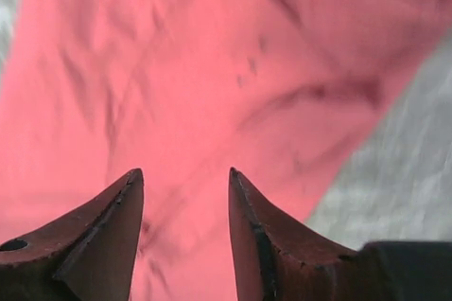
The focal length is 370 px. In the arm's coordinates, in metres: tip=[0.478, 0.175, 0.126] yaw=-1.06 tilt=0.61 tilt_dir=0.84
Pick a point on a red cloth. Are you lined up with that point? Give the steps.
Red cloth: pixel (195, 42)
Spot straight below the gripper: (227, 112)
Gap right in the image: about -0.022 m
Gap up in the image: about 0.047 m
Image right, in the arm's axes = (cos(yaw), sin(yaw)) = (cos(-1.06), sin(-1.06)) = (0.489, -0.872)
Image up, in the arm's axes = (-sin(yaw), cos(yaw)) = (0.872, 0.489)
Move = gap right * image right + gap up * image up = -0.022 * (0.489, -0.872) + 0.047 * (0.872, 0.489) = (0.030, 0.042) m
Target = tip + move = (0.478, 0.175) + (0.030, 0.042) = (0.508, 0.217) m
Length of the move = sqrt(0.030^2 + 0.042^2) = 0.052 m
Lined up (within 0.02 m)? 0.052 >= 0.02, so no
